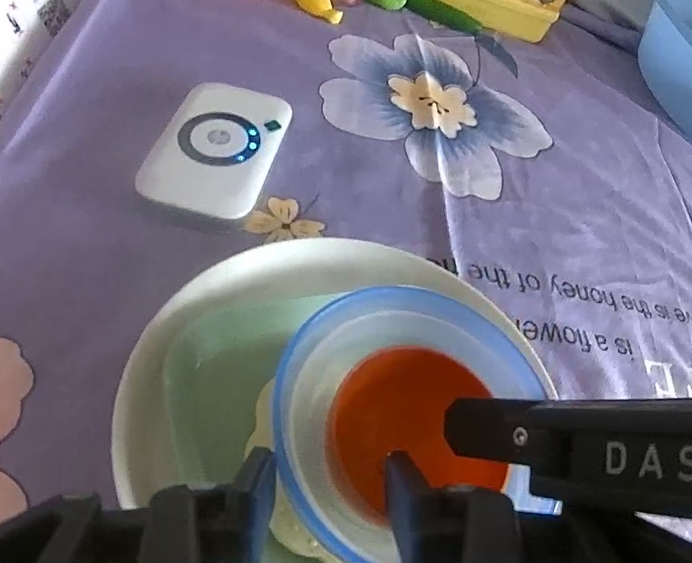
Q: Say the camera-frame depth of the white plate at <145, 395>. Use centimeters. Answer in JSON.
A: {"answer_cm": 20.0}
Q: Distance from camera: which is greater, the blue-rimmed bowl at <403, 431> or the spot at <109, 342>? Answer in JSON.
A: {"answer": "spot at <109, 342>"}
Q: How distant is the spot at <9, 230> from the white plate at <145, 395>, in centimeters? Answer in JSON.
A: {"answer_cm": 12.2}
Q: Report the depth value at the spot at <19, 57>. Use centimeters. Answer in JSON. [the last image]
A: {"answer_cm": 33.2}
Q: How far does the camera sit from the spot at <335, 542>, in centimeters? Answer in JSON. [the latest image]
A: {"answer_cm": 14.3}
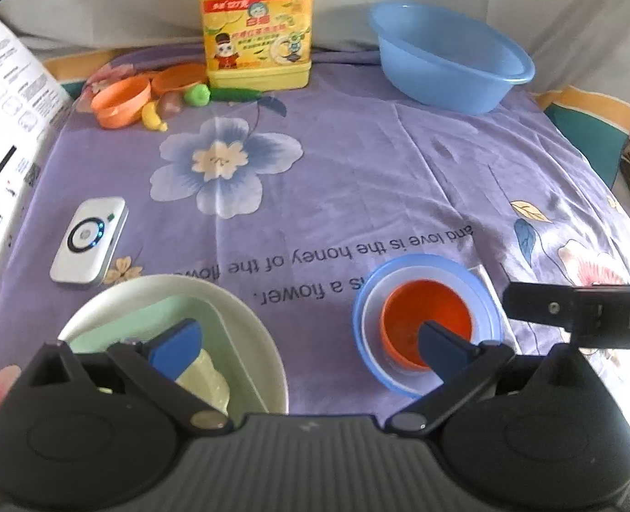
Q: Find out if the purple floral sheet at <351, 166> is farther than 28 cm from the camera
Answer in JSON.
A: {"answer": true}
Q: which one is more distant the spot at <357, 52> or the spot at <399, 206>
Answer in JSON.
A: {"answer": "spot at <357, 52>"}
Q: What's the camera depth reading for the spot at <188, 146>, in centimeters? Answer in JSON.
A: {"answer_cm": 36.4}
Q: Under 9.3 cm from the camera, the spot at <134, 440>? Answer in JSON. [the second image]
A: {"answer": true}
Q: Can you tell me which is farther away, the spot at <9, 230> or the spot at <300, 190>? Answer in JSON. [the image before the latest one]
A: {"answer": "spot at <300, 190>"}
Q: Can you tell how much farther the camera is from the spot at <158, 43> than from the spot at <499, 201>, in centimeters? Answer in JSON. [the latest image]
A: {"answer_cm": 8.8}
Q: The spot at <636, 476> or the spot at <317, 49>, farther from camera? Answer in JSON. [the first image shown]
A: {"answer": "spot at <317, 49>"}
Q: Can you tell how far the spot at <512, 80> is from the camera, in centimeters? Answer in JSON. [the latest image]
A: {"answer_cm": 33.9}
